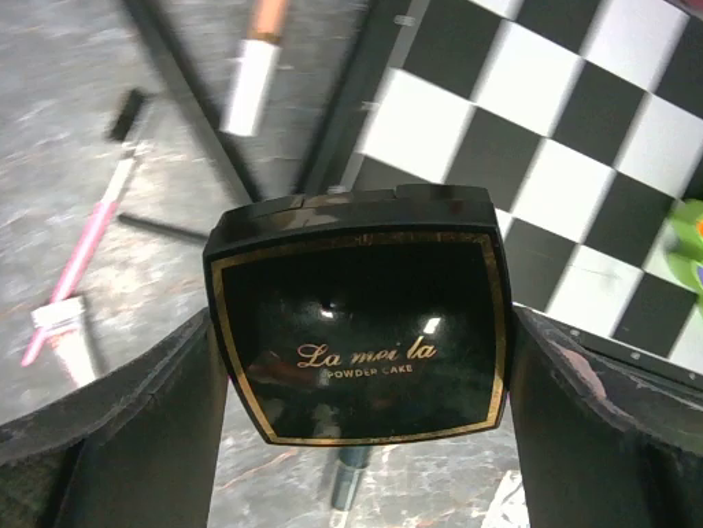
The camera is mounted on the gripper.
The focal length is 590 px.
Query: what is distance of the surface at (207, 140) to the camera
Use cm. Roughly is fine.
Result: I'd estimate 25 centimeters.
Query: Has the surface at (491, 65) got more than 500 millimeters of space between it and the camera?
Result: No.
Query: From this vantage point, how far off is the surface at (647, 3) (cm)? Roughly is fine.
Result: The surface at (647, 3) sits about 24 centimeters away.
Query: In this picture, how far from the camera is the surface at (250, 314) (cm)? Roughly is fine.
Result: 13 centimeters from the camera.
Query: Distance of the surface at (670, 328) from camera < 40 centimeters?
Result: Yes.
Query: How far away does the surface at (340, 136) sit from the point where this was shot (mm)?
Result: Roughly 233 millimeters from the viewpoint.
